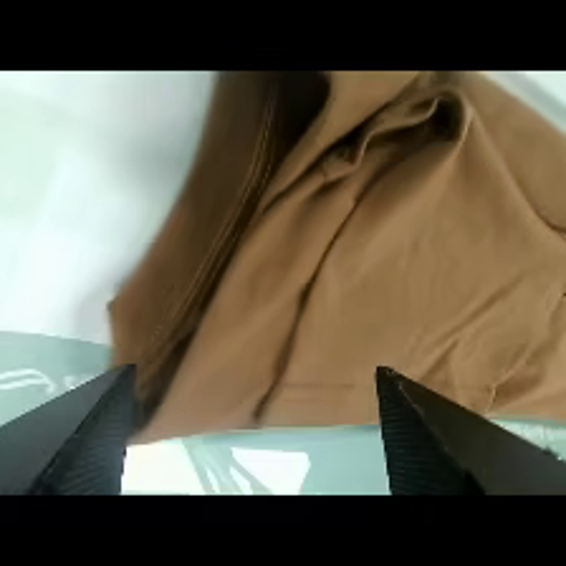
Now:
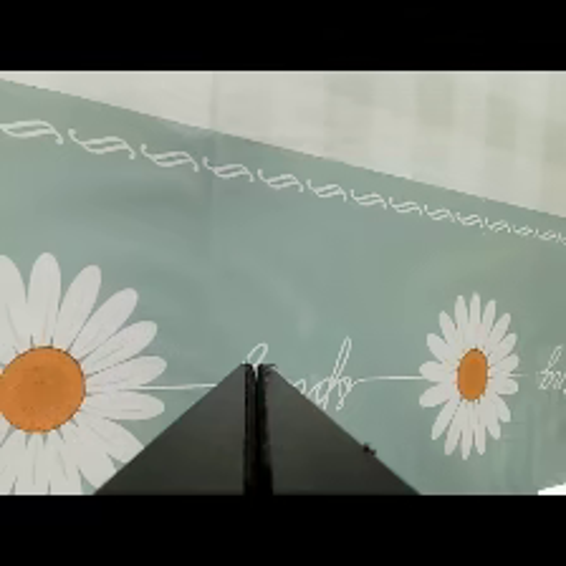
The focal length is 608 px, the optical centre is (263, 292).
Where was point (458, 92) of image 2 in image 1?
out of view
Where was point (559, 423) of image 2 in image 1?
out of view
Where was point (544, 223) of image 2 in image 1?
out of view
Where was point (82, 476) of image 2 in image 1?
out of view
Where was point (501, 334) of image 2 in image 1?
out of view
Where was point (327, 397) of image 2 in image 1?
out of view
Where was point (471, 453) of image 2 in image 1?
out of view
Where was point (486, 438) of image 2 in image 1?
out of view
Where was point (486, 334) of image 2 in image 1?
out of view
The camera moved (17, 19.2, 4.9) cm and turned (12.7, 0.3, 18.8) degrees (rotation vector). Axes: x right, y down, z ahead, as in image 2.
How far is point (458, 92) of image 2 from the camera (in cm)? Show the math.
Same point in image 1: out of view, so can't triangulate
Estimated depth ~ 42.8 cm
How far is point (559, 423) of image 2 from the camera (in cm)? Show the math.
Same point in image 1: out of view, so can't triangulate
Estimated depth ~ 52.6 cm
